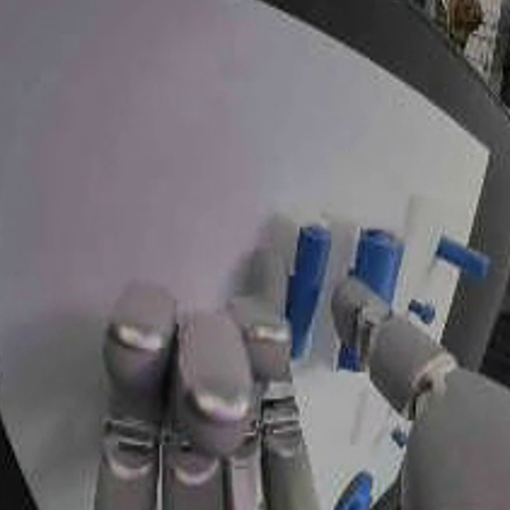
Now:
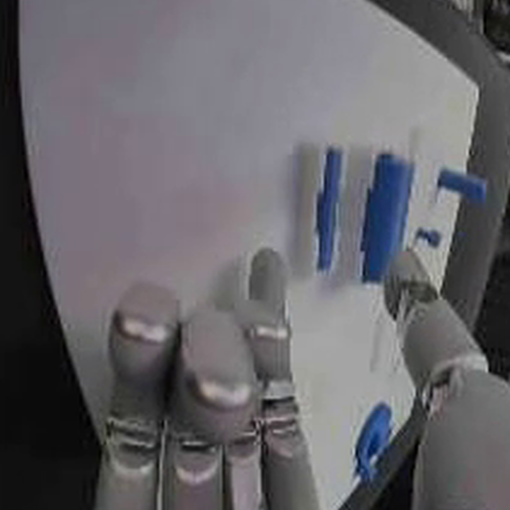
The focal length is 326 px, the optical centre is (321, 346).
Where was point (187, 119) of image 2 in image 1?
[134, 193]
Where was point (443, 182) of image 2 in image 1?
[442, 252]
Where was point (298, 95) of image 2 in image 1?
[272, 163]
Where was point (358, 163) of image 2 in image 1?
[339, 242]
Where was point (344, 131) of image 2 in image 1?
[328, 204]
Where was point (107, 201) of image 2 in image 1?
[44, 282]
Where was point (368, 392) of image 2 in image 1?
[348, 464]
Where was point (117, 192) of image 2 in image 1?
[54, 272]
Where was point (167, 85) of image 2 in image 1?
[112, 155]
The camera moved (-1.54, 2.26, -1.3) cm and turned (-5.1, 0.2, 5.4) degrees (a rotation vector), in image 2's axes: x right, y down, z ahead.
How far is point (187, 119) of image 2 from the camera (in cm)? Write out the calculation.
In image 1: (134, 193)
Lens distortion: too large to triangulate
Depth by eye ~ 9.6 cm
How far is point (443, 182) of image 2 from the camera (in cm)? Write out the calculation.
In image 1: (442, 252)
Lens distortion: too large to triangulate
Depth by eye ~ 25.6 cm
